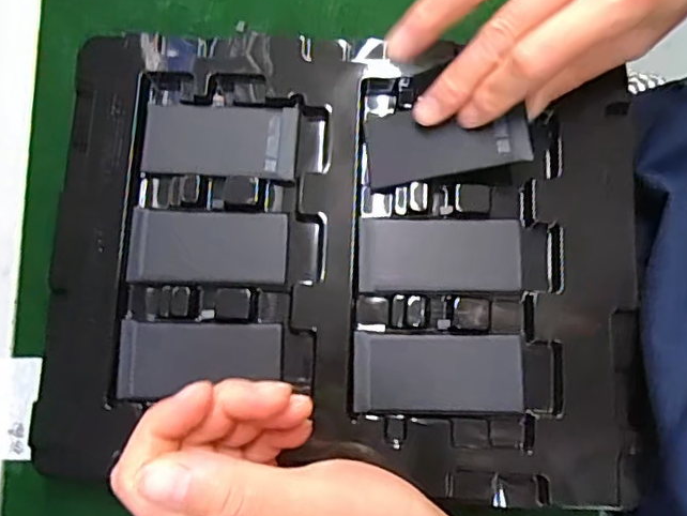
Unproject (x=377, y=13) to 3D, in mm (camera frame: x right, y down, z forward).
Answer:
(19, -138, 363)

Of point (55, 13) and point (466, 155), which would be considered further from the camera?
point (55, 13)

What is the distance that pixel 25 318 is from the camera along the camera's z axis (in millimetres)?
336

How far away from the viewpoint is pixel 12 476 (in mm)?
319

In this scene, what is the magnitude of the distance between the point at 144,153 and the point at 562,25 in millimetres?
202

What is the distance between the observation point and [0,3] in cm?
36.8

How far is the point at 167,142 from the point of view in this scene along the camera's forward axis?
1.048ft

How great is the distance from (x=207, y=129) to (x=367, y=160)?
82 mm

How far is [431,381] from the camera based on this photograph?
298mm

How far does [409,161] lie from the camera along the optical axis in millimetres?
309

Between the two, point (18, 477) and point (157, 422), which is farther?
point (18, 477)

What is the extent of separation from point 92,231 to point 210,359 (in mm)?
88

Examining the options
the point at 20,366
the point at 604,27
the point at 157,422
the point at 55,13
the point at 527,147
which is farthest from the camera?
the point at 55,13

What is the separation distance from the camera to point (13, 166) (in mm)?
351

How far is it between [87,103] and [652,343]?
0.958ft

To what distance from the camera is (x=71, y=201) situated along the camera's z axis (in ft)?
1.039

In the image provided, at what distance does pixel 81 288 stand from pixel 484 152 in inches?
8.00

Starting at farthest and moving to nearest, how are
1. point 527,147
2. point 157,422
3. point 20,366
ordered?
point 20,366
point 527,147
point 157,422

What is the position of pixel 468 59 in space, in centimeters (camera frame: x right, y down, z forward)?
(5.5, -8.8, 28.4)

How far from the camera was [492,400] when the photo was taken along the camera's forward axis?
0.969 feet

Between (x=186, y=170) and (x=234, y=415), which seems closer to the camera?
(x=234, y=415)

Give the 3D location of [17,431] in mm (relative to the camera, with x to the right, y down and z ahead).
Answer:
(-166, 88, 324)

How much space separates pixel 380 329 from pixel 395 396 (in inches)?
1.26
